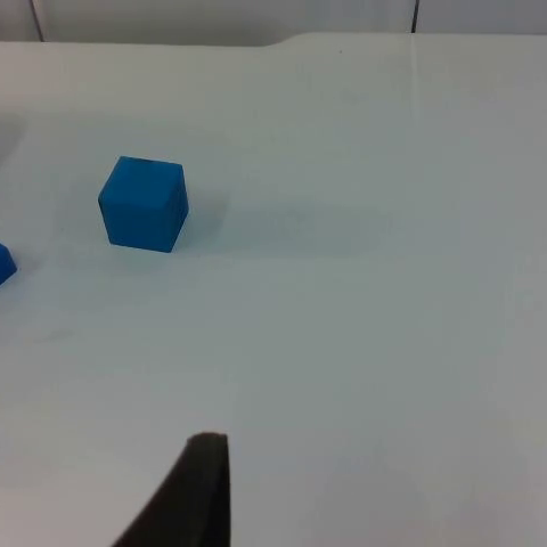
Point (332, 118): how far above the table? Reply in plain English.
It's 0.0 cm up.
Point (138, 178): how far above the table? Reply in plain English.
It's 5.0 cm up.
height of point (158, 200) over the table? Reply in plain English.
It's 5.0 cm up.
